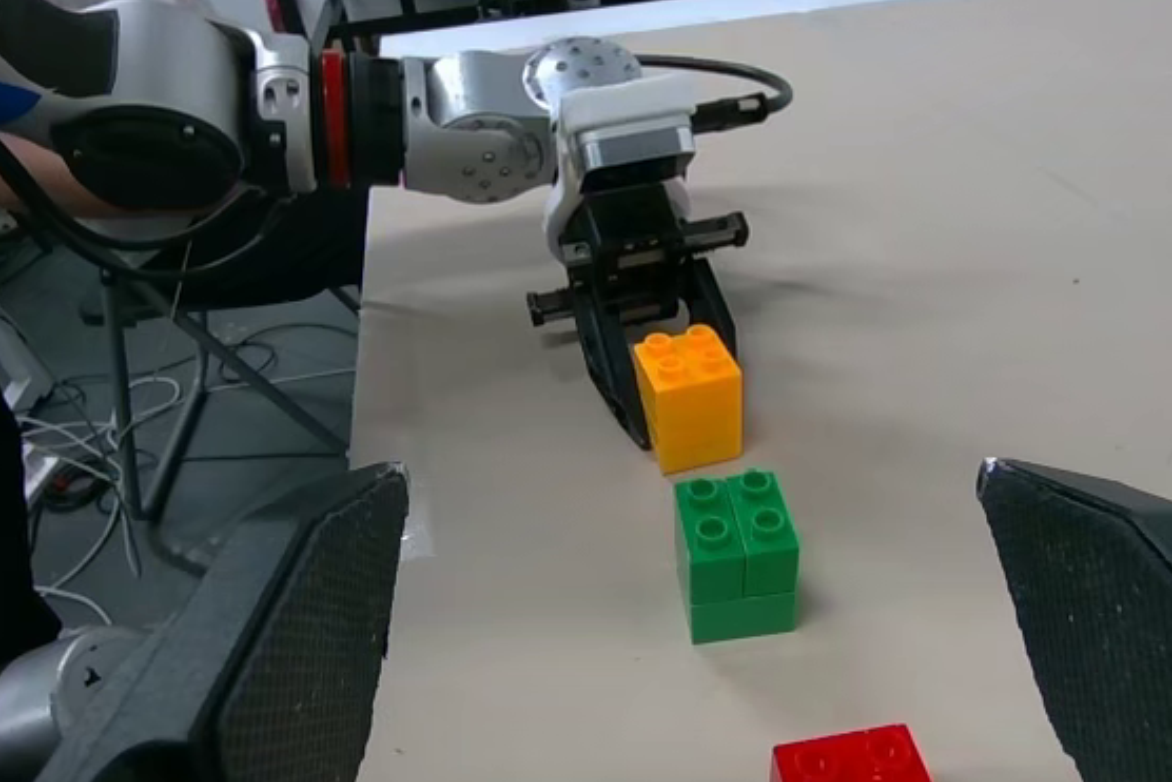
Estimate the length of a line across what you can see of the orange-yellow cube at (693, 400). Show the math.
Physical span ≈ 4.6 cm
Endpoints: (679, 336), (708, 461)
Span in the image = sqrt((708 - 679)^2 + (461 - 336)^2) = 128 px
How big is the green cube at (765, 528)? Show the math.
Physical span ≈ 3.5 cm
Endpoints: (757, 470), (774, 594)
Span in the image = sqrt((774 - 757)^2 + (594 - 470)^2) = 125 px
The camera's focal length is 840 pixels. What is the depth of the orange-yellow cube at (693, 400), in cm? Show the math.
Depth = focal length * physical span / span in the image = 840 * 4.6 / 128 = 30.2 cm
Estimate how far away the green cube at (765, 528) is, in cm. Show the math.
Depth = focal length * physical span / span in the image = 840 * 3.5 / 125 = 23.5 cm
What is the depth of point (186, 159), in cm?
32.1
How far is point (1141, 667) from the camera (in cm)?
7.2
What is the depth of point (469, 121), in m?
0.35
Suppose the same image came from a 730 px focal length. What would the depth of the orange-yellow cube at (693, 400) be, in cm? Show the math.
Depth = focal length * physical span / span in the image = 730 * 4.6 / 128 = 26.2 cm
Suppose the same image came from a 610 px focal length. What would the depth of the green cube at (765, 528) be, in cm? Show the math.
Depth = focal length * physical span / span in the image = 610 * 3.5 / 125 = 17.1 cm
